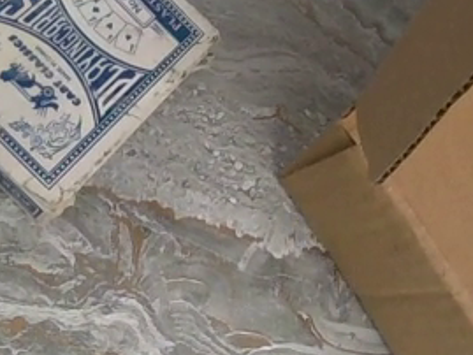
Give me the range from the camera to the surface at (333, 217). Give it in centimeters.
24.7

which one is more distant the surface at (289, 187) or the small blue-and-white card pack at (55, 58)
surface at (289, 187)

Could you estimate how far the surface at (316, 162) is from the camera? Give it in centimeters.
23.7

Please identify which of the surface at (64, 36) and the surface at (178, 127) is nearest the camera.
surface at (64, 36)

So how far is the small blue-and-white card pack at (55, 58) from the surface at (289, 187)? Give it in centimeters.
9.9

